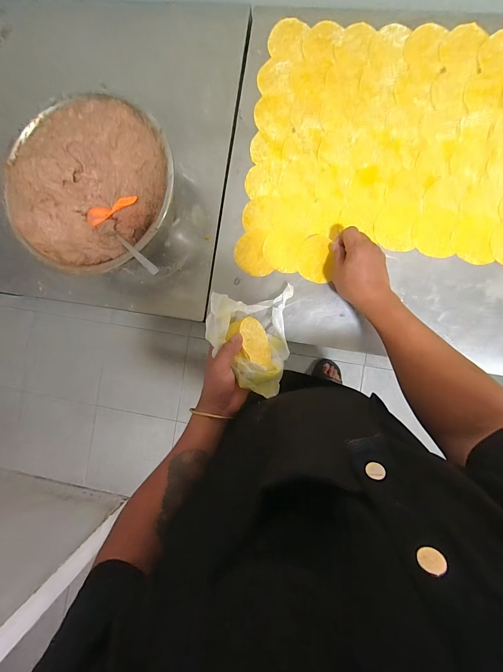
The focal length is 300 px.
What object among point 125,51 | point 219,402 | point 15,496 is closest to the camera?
point 219,402

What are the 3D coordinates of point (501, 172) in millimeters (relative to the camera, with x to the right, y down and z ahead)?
(423, -275, 507)

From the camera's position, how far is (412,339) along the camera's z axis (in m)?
0.41

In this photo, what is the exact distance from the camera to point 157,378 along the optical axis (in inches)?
59.58

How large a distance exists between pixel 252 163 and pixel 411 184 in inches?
11.33

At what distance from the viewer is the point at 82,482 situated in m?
1.40

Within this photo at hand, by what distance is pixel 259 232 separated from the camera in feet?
1.81

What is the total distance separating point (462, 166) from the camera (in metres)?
0.52

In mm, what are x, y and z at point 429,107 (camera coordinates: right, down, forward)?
(309, -397, 520)

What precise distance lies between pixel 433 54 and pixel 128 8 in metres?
0.56

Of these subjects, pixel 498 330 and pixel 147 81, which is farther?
pixel 147 81

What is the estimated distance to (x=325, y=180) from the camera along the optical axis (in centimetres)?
54.0

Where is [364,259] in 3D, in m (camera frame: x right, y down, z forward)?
(0.170, -0.114, 0.450)

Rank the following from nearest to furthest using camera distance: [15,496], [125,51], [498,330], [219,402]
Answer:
[219,402] < [498,330] < [125,51] < [15,496]

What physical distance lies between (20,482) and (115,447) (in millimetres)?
384

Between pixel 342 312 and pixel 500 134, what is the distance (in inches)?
15.48

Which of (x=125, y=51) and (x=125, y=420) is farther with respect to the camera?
(x=125, y=420)

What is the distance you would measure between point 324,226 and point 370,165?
0.13 m

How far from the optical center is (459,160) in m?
0.52

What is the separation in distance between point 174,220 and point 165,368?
105.5 centimetres

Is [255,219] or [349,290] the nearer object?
[349,290]

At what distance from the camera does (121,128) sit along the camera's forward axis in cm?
47.6

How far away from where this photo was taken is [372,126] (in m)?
0.53
